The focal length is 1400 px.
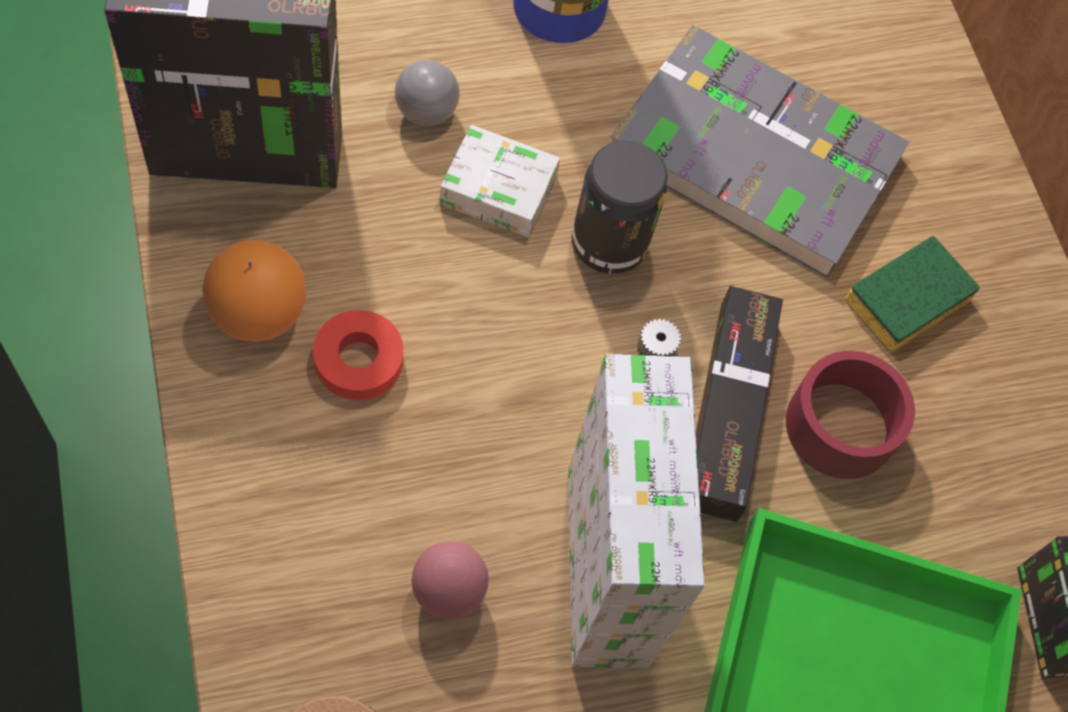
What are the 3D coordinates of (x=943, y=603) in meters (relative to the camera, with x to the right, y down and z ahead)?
(0.317, 0.191, 1.086)

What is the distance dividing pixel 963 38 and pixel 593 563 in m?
0.705

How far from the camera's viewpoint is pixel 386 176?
1.214 meters

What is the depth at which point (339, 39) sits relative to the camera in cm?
127.3

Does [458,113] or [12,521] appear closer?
[458,113]

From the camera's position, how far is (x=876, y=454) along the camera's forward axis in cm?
108.7

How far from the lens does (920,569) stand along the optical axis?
3.511ft

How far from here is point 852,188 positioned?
1.223 metres

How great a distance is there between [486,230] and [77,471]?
1075 mm

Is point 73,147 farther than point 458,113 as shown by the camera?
Yes

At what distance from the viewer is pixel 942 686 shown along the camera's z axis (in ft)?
3.468

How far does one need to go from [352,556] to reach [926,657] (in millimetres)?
442

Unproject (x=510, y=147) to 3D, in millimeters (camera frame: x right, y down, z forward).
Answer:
(-20, -179, 1204)

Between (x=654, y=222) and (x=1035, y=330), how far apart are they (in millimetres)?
352

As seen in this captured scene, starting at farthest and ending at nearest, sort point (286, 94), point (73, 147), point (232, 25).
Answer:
point (73, 147) → point (286, 94) → point (232, 25)

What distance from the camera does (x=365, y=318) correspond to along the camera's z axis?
1.130 m

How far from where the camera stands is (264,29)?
1.016 metres
